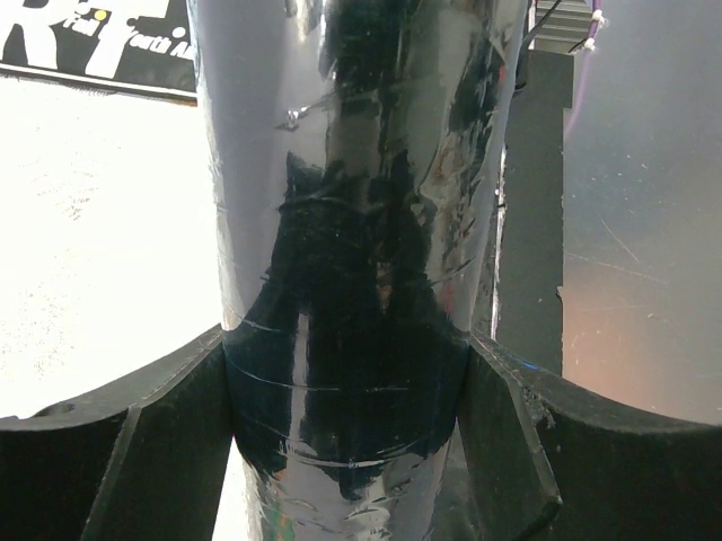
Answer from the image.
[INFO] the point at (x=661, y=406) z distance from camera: 337 millimeters
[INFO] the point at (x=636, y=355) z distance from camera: 348 millimeters
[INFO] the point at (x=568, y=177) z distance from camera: 397 millimeters
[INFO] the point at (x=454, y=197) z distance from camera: 81 millimeters
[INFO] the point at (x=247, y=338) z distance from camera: 97 millimeters
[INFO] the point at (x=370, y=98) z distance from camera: 68 millimeters
